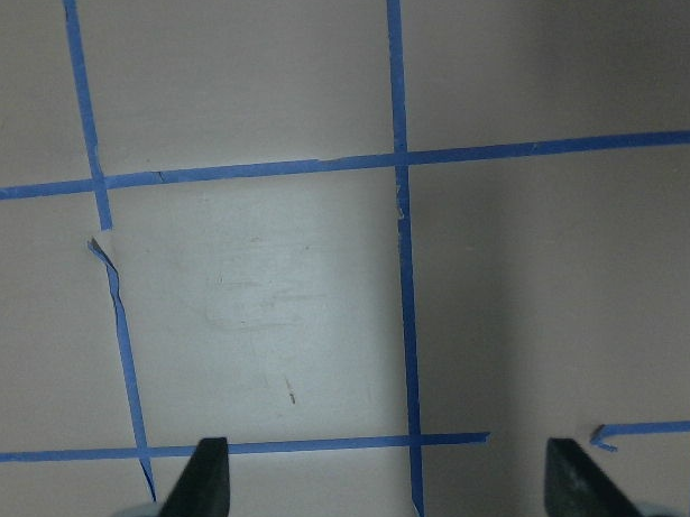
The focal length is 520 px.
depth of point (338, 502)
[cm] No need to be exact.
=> roughly 47 cm
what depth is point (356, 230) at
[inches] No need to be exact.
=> roughly 16 in
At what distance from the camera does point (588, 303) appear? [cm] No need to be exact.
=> roughly 42 cm
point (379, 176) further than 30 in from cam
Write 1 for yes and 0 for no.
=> 0
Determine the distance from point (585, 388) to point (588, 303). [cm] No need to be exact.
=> roughly 7 cm
